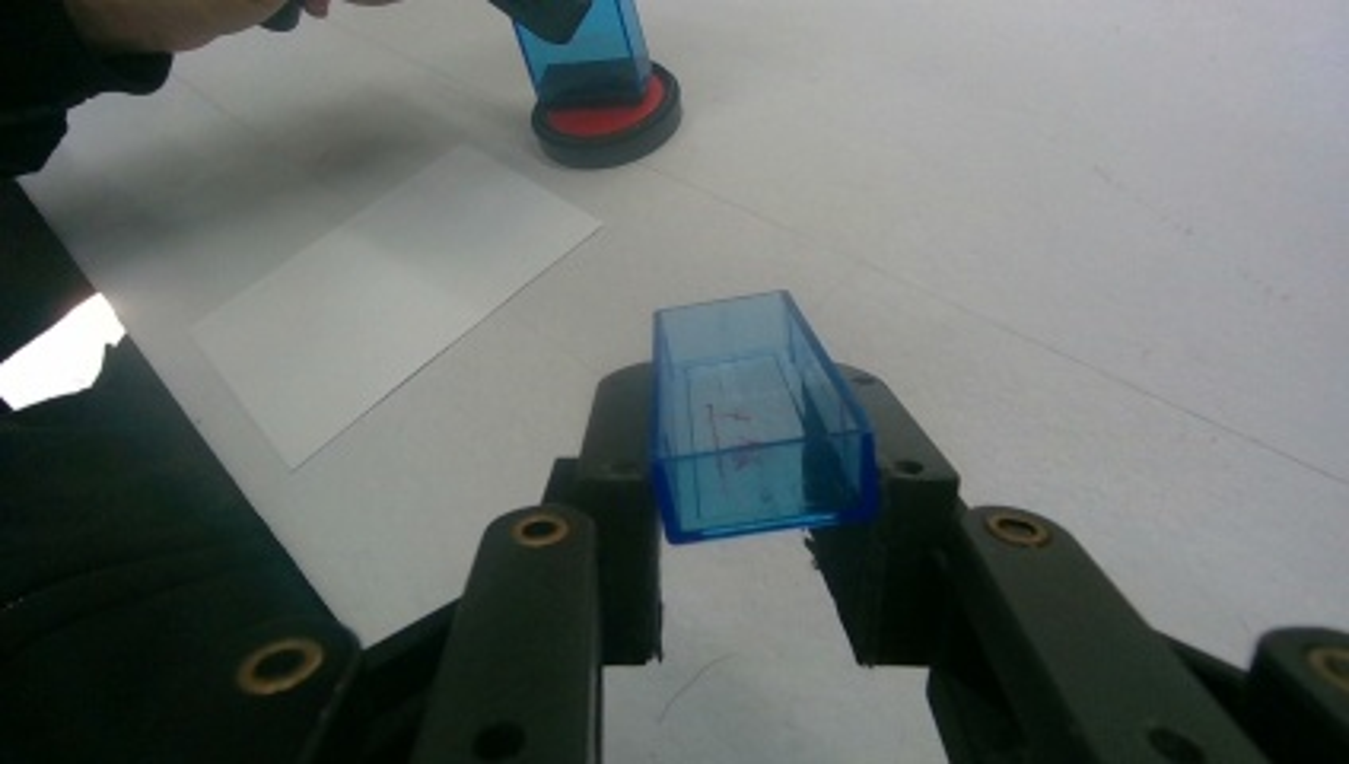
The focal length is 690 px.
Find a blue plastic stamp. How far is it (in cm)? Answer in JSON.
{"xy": [784, 463], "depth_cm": 7.9}
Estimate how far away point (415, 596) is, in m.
0.200
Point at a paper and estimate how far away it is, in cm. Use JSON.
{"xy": [373, 300], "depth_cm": 27.7}
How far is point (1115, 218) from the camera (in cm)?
23.6
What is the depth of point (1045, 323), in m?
0.216
